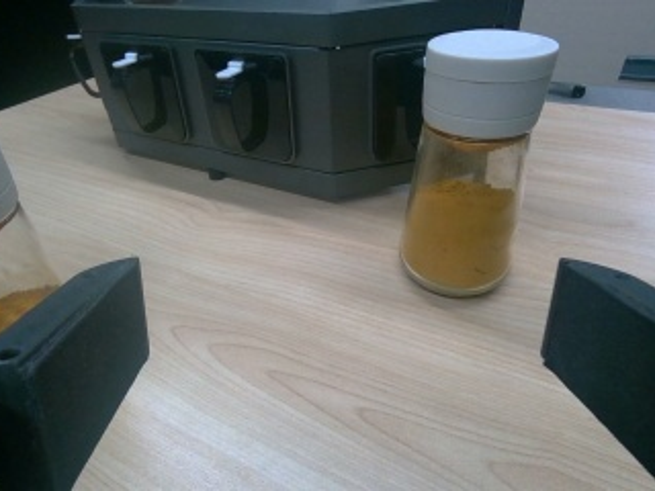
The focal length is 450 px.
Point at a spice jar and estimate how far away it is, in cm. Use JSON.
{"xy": [490, 66], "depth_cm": 19.3}
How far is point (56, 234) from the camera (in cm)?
36.8
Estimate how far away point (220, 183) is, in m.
0.422
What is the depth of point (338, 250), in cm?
32.2
